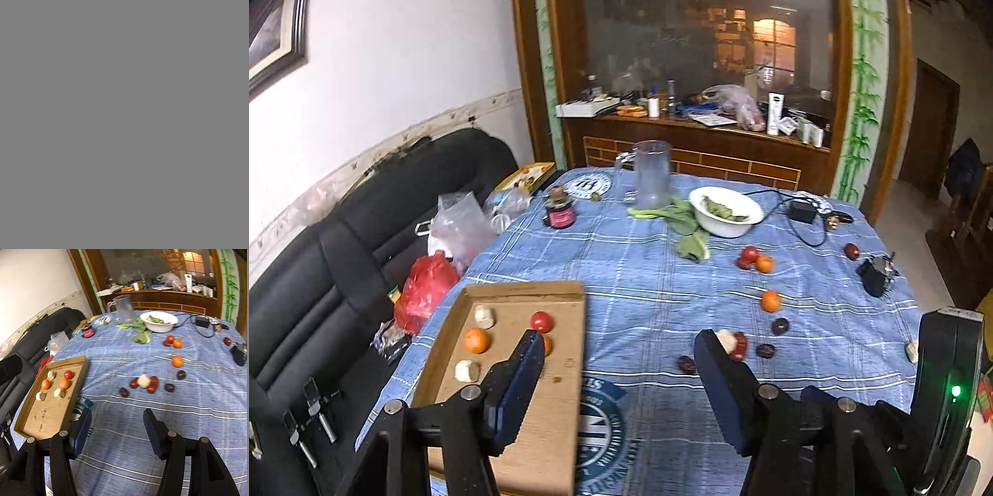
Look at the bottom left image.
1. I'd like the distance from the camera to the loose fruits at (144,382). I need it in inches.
10.4 inches
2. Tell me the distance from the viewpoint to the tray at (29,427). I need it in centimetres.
24.9 centimetres
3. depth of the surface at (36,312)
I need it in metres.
0.982 metres
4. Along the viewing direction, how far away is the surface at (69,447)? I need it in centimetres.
6.0 centimetres
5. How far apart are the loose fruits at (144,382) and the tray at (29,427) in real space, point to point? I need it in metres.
0.376 metres
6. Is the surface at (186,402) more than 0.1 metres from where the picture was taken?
yes
